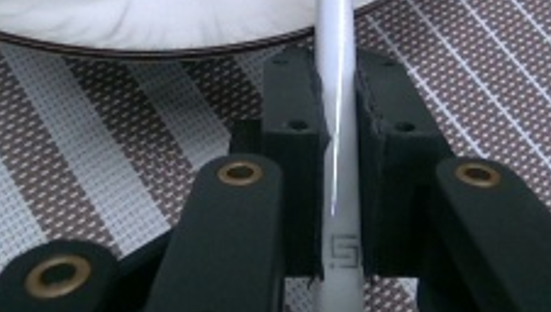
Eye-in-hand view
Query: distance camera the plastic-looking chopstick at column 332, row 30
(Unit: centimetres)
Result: 10.3
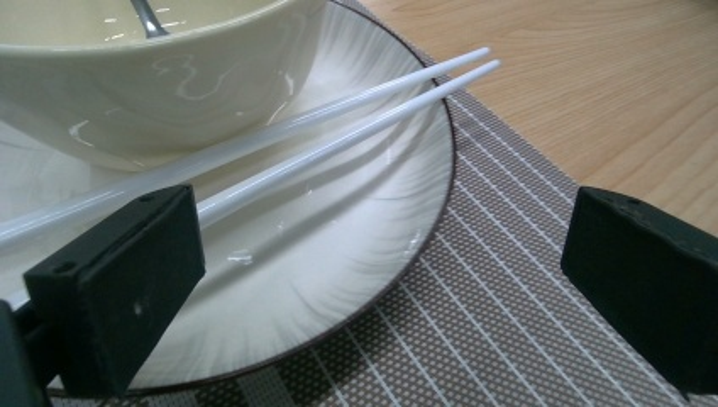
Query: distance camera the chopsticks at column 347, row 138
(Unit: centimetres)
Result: 16.0
